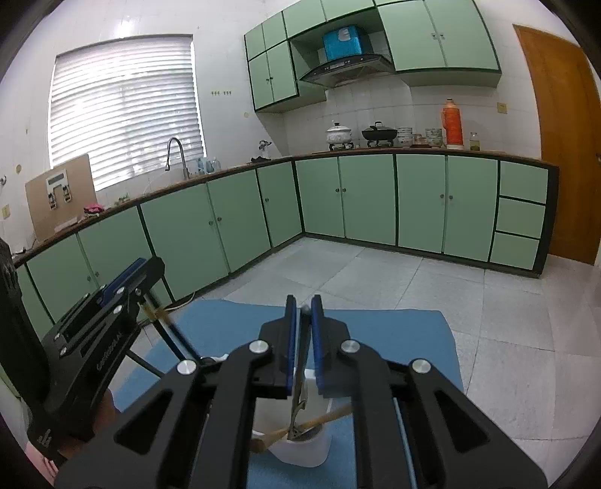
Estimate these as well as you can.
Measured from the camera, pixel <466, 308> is 99 centimetres away.
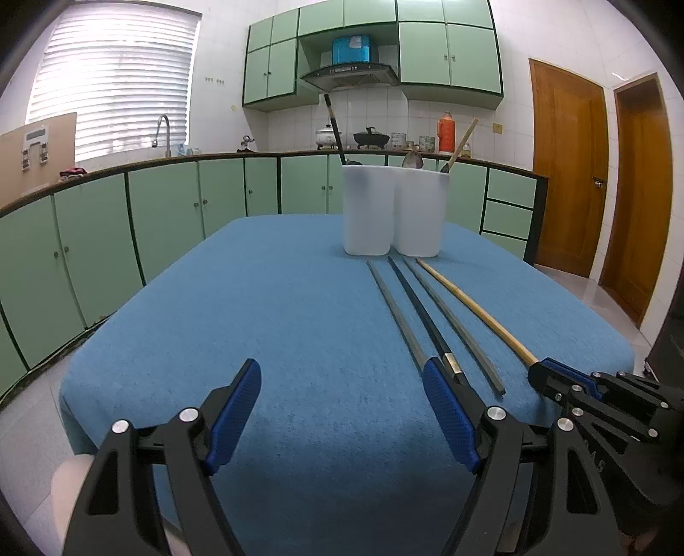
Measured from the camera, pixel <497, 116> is 159 centimetres away.
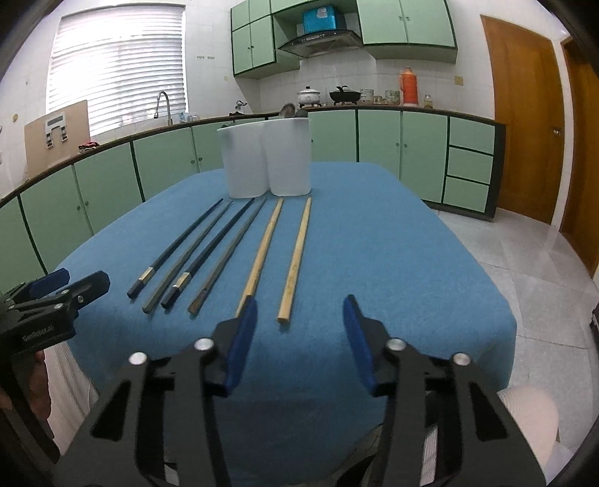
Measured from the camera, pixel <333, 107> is 165 centimetres away.
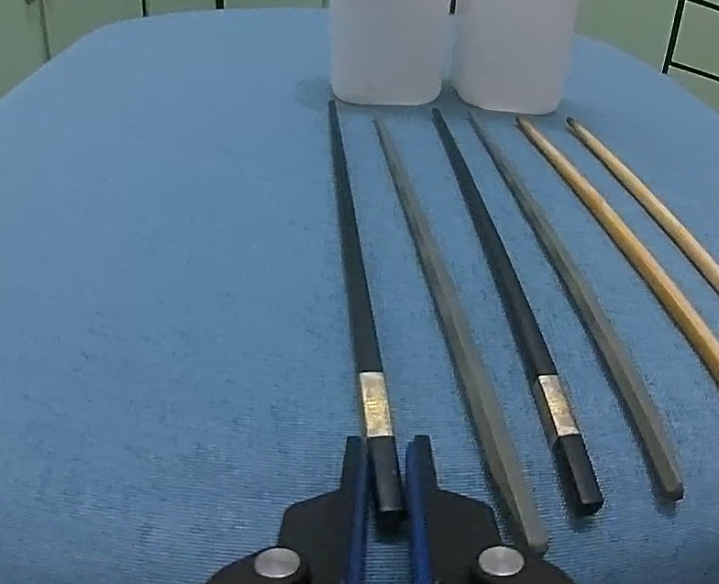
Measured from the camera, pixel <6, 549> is 10 centimetres away.
